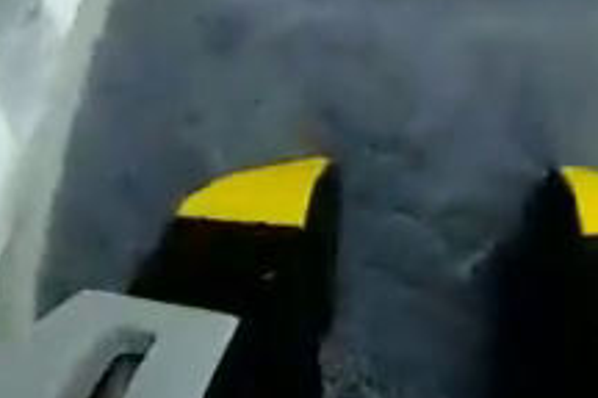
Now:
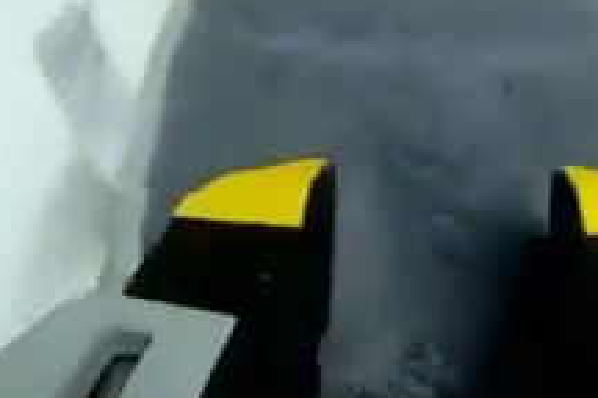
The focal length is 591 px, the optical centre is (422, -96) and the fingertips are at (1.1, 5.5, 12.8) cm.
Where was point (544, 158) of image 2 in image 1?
[536, 140]
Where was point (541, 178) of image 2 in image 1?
[534, 170]
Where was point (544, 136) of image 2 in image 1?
[537, 113]
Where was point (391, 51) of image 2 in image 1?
[367, 11]
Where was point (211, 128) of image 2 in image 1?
[157, 92]
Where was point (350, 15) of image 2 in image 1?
out of view
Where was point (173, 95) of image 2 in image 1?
[110, 51]
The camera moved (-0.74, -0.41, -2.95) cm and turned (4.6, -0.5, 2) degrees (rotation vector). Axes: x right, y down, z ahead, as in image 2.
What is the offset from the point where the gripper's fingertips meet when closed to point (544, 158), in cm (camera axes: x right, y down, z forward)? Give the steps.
In image 1: (536, 140)
Lens distortion: too large to triangulate
Depth ≈ 14.3 cm
Right of the camera ≈ 3.2 cm
Down from the camera ≈ 6.7 cm
Offset = (right, down, depth) - fingertips = (3.2, 6.7, 14.3) - (1.1, 5.5, 12.8) = (2.1, 1.2, 1.5) cm
Between the fingers? no
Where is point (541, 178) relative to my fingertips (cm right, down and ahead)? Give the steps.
In image 1: (534, 170)
Lens distortion: too large to triangulate
Depth ≈ 13.7 cm
Right of the camera ≈ 3.0 cm
Down from the camera ≈ 7.0 cm
Offset = (right, down, depth) - fingertips = (3.0, 7.0, 13.7) - (1.1, 5.5, 12.8) = (1.9, 1.5, 0.9) cm
Between the fingers? maybe
